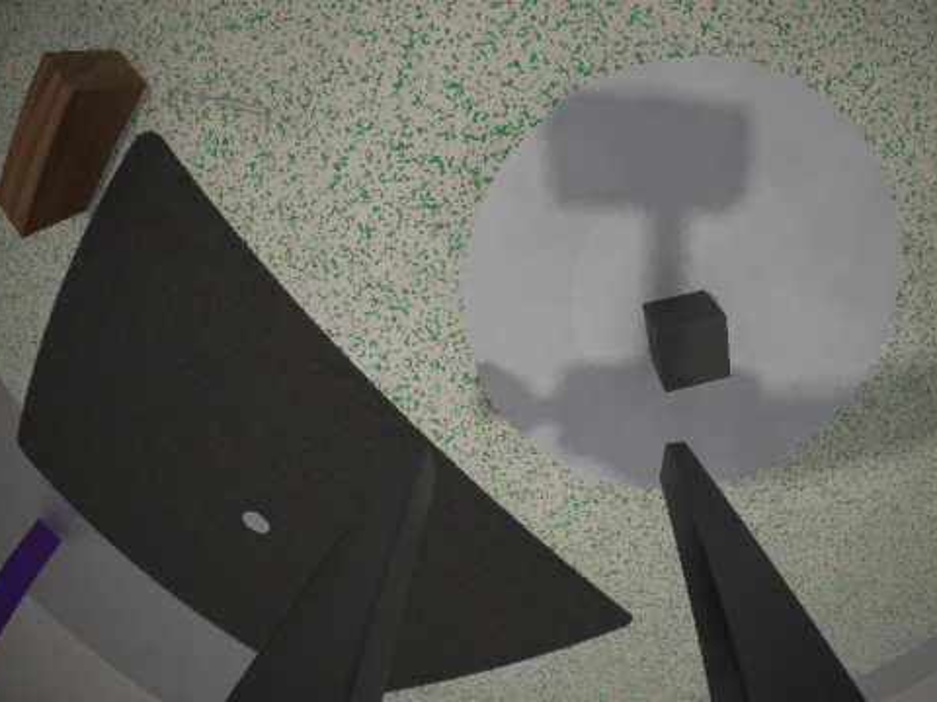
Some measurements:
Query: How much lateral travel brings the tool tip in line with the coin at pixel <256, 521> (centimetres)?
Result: Just about 19.8 centimetres to the left.
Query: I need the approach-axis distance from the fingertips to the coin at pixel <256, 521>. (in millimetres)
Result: About 81 millimetres along the axis.
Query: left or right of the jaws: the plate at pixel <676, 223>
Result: Going by the photo, right.
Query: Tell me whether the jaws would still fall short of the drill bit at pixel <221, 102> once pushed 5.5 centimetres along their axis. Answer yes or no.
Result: Yes
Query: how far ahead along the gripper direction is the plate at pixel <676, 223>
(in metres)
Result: It's 0.083 metres.
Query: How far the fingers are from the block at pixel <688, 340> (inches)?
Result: It's 3.1 inches.
